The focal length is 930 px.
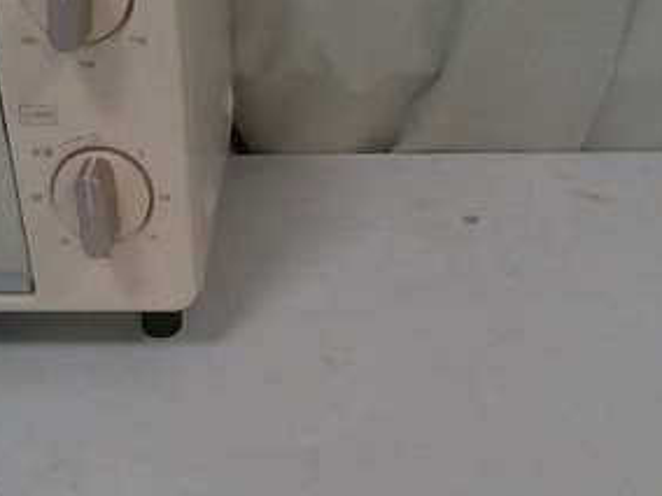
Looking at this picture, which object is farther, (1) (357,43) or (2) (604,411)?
(1) (357,43)

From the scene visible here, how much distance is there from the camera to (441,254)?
0.465 metres

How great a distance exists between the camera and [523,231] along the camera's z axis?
0.488 meters

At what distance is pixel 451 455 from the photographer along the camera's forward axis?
336 millimetres

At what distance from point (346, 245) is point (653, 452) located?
0.187 meters

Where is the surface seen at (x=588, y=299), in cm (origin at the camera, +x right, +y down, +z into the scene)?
(11.8, 2.4, 43.3)

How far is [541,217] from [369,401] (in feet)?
0.611

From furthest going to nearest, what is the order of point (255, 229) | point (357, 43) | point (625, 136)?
point (625, 136)
point (357, 43)
point (255, 229)

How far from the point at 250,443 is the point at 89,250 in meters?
0.092

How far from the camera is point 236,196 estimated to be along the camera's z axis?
1.701ft

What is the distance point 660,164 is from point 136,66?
361mm

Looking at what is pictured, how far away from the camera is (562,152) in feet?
1.887

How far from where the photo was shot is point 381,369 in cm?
38.2

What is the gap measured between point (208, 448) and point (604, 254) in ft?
0.769

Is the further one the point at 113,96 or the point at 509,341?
the point at 509,341

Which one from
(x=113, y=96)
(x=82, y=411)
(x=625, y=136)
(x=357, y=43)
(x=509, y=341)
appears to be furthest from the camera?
(x=625, y=136)

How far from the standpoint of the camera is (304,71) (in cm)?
53.1

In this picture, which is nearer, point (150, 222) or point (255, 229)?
point (150, 222)

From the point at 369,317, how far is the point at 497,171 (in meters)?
0.174

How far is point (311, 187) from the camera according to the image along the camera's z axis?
52.9cm

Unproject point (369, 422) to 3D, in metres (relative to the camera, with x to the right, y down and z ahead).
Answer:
(0.014, 0.067, 0.352)

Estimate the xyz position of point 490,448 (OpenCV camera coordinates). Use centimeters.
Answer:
(5.8, 7.4, 34.0)

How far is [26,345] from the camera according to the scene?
1.269ft
